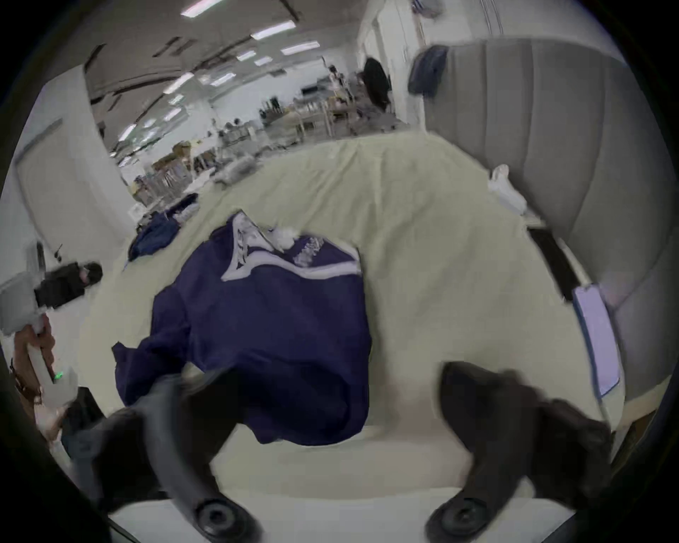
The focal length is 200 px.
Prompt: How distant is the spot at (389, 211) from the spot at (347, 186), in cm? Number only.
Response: 14.3

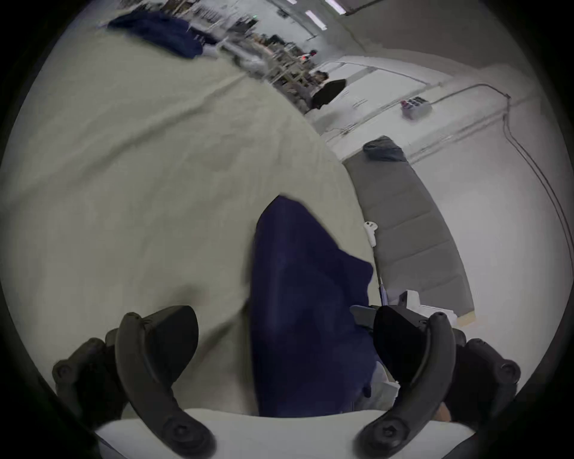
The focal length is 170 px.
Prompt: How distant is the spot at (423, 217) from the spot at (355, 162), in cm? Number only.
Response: 59.5

